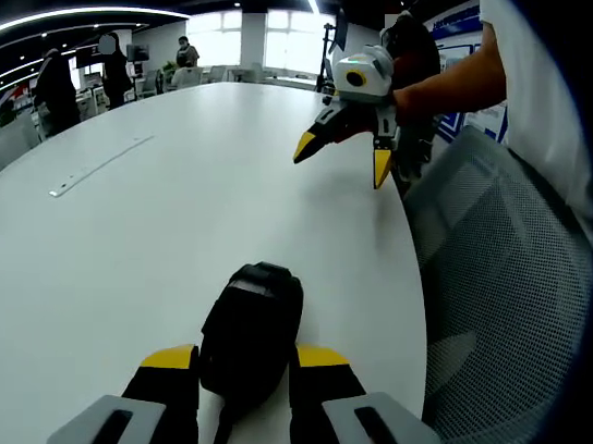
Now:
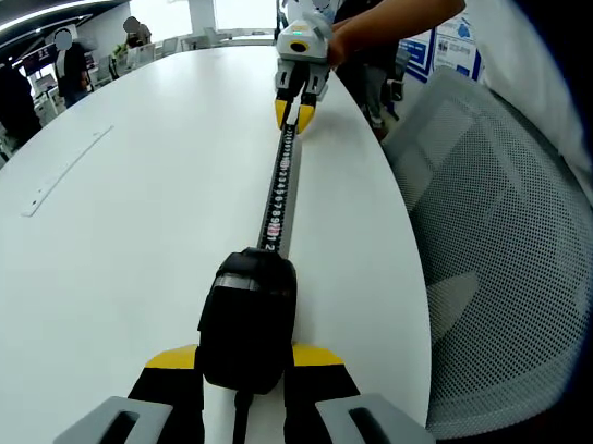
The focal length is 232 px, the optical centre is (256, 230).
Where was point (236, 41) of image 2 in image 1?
[279, 81]
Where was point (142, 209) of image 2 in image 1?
[167, 218]
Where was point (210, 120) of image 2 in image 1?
[246, 152]
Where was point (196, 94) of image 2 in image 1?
[236, 125]
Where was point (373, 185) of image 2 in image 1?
[389, 237]
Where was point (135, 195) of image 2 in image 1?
[163, 204]
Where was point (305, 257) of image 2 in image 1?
[314, 292]
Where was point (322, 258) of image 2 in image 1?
[329, 296]
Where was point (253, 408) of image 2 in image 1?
[235, 425]
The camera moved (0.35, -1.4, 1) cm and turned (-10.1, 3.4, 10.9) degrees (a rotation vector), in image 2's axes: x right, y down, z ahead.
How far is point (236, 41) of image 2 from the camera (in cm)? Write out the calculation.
In image 1: (279, 81)
Lens distortion: too large to triangulate
Estimated depth: about 225.0 cm
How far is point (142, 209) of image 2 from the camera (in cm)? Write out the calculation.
In image 1: (167, 218)
Lens distortion: too large to triangulate
Estimated depth: about 25.7 cm
